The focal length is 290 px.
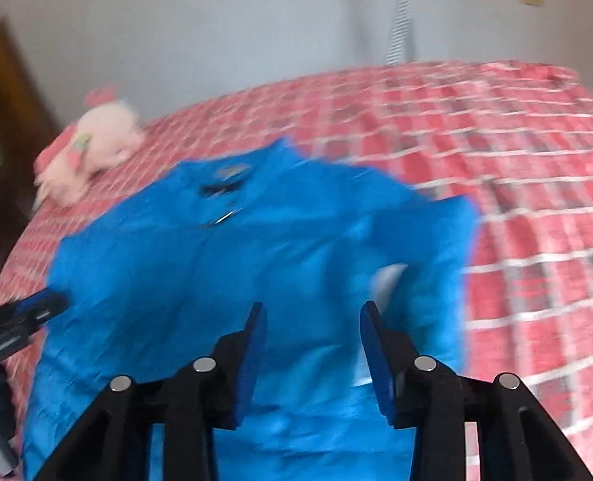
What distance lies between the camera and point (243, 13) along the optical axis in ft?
2.443

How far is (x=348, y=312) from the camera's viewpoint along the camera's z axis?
0.172 meters

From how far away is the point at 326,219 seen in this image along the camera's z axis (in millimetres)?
253

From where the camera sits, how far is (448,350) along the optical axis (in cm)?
14.8

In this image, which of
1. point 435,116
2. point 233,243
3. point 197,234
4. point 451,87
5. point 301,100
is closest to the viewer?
point 233,243

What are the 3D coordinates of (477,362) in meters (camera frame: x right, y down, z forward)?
(0.125, 0.087, 0.161)

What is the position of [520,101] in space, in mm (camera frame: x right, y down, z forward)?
(357, -224, 319)

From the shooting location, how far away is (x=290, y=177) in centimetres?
30.3

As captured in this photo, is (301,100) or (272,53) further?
(272,53)

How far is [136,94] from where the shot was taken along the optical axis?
105.9cm

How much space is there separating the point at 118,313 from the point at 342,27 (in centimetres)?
96.2

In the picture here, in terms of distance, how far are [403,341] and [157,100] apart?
136.4 centimetres

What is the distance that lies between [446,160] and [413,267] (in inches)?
6.80

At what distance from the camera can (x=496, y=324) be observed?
0.172 metres

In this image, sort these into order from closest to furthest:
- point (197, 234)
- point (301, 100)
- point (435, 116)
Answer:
point (197, 234) < point (435, 116) < point (301, 100)

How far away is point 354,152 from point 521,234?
21.1 centimetres

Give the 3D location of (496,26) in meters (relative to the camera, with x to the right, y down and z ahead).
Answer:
(0.629, -0.687, 0.560)

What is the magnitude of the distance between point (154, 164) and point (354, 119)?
0.365 m

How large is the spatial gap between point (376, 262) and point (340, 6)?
89.5 cm

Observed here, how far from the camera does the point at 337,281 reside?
19.0cm

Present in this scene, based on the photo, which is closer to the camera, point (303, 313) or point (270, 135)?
point (303, 313)

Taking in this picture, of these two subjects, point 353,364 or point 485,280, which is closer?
point 353,364

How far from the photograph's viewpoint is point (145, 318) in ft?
0.714
